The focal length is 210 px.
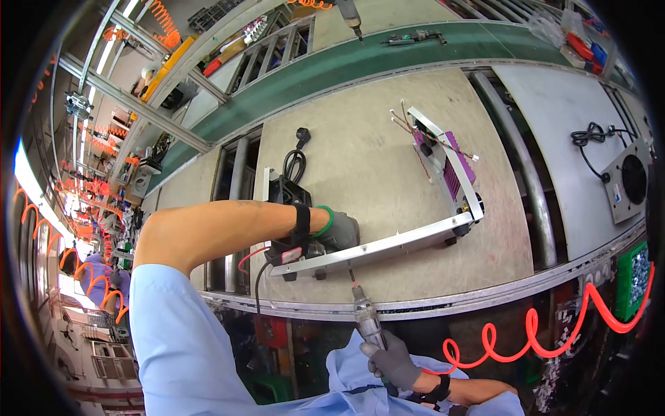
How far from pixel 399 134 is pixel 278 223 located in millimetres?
368

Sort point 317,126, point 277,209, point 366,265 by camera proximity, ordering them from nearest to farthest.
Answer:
1. point 277,209
2. point 366,265
3. point 317,126

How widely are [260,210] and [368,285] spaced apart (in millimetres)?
274

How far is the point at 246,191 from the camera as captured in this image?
76.9 cm

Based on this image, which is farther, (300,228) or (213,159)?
(213,159)

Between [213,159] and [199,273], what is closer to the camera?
[199,273]

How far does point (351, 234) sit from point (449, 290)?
224 millimetres

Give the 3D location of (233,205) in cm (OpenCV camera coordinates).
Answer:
(-12.3, -0.7, 22.9)

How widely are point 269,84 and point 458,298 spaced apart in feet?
3.376

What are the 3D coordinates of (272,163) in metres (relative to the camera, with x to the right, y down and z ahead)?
(-0.201, -0.148, 0.613)

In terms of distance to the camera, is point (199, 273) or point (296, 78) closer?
point (199, 273)

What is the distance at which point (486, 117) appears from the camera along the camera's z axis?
15.55 inches

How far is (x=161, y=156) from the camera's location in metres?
1.147

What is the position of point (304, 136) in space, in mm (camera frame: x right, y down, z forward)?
(-94, -209, 558)

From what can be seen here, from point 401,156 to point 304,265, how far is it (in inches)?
12.70

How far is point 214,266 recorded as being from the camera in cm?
76.1

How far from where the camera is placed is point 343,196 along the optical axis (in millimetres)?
497

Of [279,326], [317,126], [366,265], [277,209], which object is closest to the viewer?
[277,209]

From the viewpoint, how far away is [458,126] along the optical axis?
0.426m

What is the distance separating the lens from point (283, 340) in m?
0.843

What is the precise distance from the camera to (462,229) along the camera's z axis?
0.249 m

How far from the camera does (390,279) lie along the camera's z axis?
406 millimetres

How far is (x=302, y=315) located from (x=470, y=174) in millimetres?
448
